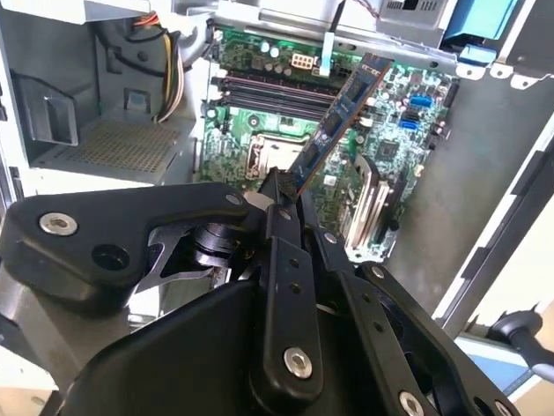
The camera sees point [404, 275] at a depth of 40.7 cm.
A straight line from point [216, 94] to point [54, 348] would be 30.2 cm long.
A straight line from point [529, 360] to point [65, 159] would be 64.4 cm long.
